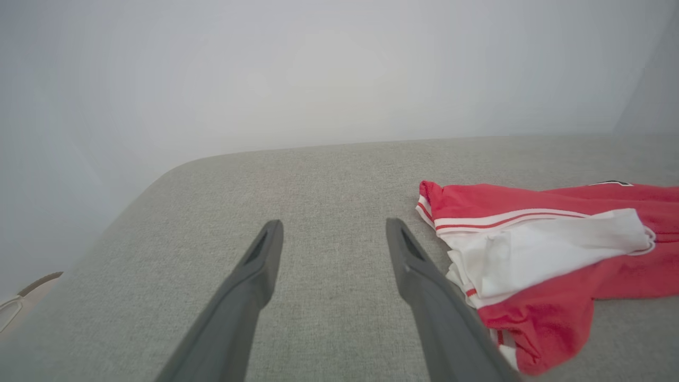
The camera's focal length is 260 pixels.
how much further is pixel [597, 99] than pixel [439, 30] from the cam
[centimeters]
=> 7.9 cm
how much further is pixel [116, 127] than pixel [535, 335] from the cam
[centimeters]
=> 44.3 cm
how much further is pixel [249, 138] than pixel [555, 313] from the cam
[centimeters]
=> 47.1 cm
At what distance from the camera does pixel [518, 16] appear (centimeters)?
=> 49.2 cm
